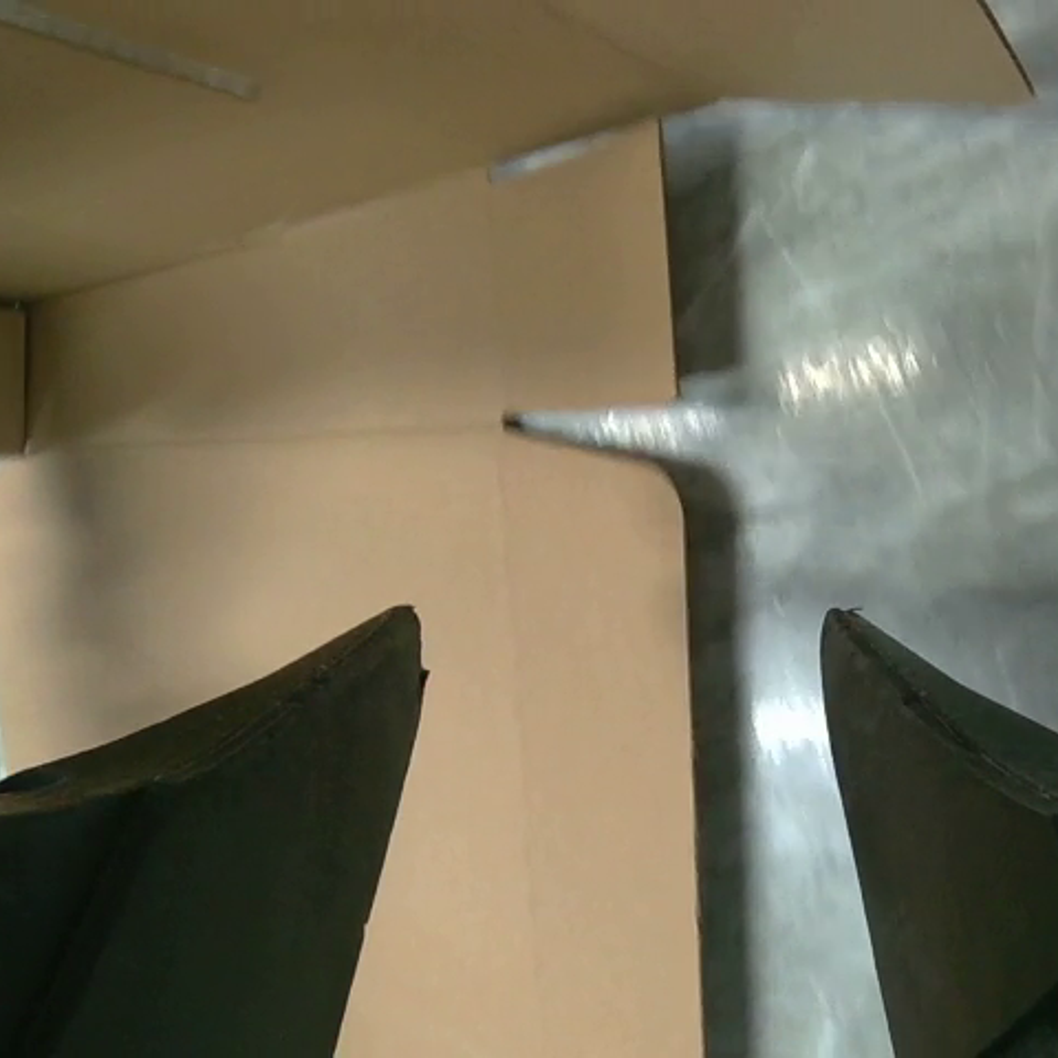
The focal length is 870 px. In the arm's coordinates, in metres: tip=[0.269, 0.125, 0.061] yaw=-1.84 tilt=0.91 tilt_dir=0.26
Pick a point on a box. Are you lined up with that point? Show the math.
Box: at (258, 331)
Spot straight below the gripper: (752, 583)
Error right in the picture ~ -0.169 m
Error up in the picture ~ 0.062 m
Picture right, in the arm's axes = (cos(yaw), sin(yaw)) = (cos(-1.84), sin(-1.84)) = (-0.266, -0.964)
Picture up, in the arm's axes = (-sin(yaw), cos(yaw)) = (0.964, -0.266)
Move = error right * picture right + error up * picture up = -0.169 * (-0.266, -0.964) + 0.062 * (0.964, -0.266) = (0.105, 0.146) m
New position = tip + move = (0.269, 0.125) + (0.105, 0.146) = (0.374, 0.271) m
Distance to move = sqrt(0.105**2 + 0.146**2) = 0.180 m
Lined up (within 0.02 m)? 0.180 >= 0.02, so no
